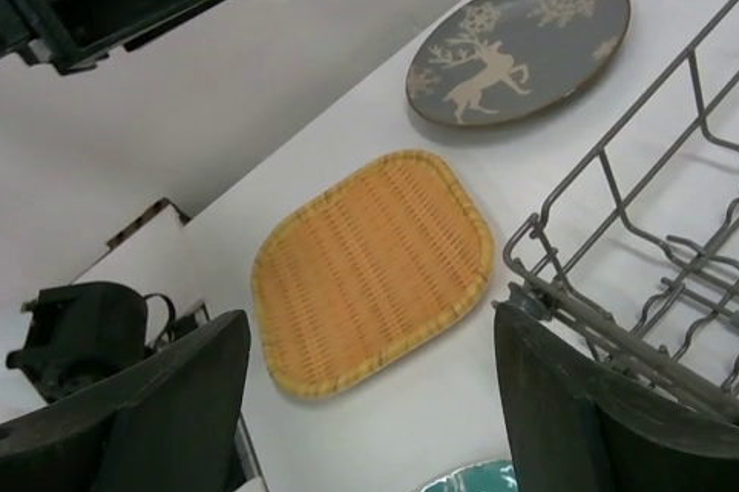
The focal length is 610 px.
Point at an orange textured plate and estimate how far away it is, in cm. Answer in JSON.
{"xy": [384, 259], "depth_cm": 48.7}
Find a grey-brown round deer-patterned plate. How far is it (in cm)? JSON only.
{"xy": [534, 40], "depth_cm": 56.2}
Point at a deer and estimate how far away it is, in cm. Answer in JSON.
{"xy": [500, 68], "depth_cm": 56.2}
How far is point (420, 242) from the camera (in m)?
0.48
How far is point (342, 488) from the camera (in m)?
0.40
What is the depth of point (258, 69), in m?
0.68
